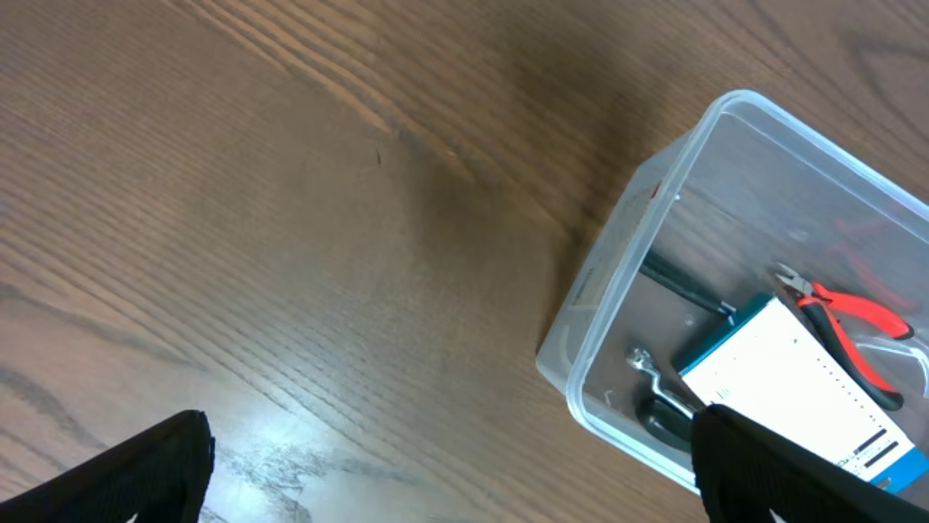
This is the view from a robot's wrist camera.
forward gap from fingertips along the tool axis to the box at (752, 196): 25.8 centimetres
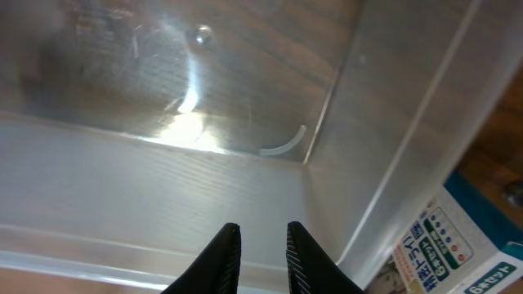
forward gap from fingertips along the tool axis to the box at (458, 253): 4.0 centimetres
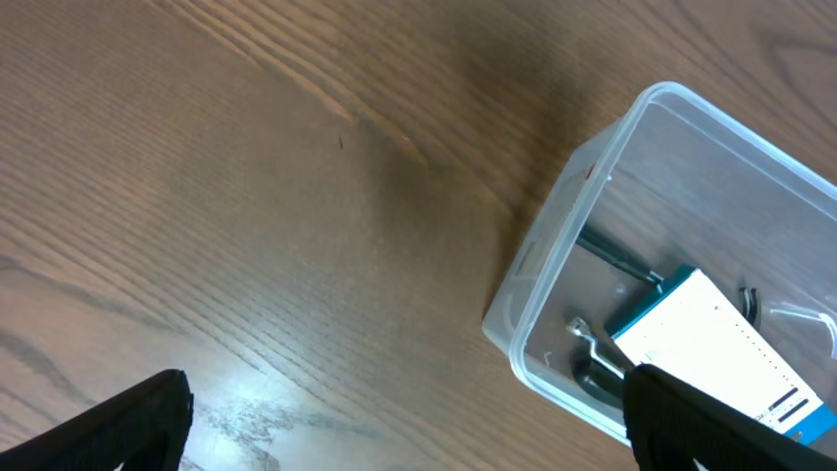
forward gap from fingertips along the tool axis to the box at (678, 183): 25.5 centimetres
